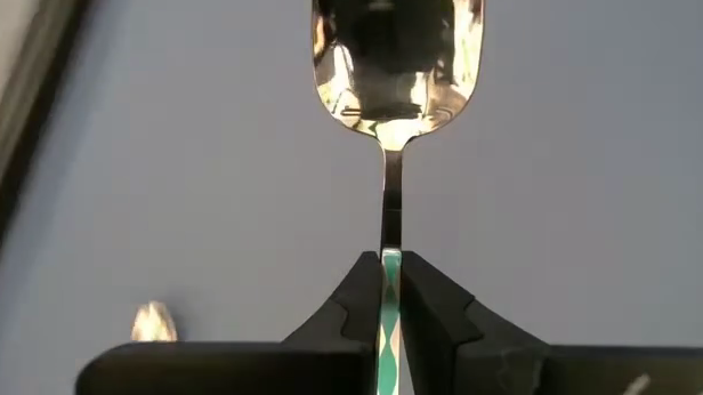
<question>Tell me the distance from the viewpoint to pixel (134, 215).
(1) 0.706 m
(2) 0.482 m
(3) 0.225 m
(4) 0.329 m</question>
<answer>3</answer>
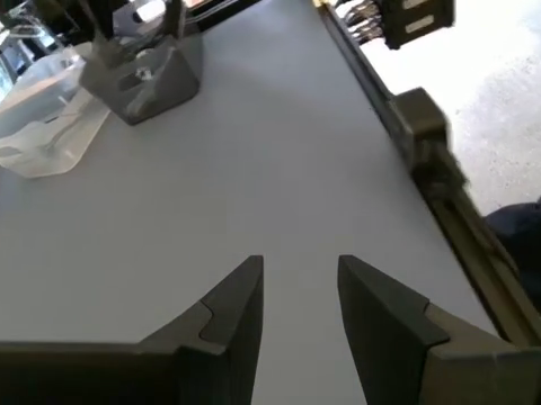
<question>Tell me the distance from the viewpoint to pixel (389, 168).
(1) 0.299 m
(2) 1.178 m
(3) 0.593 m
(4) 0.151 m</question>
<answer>1</answer>
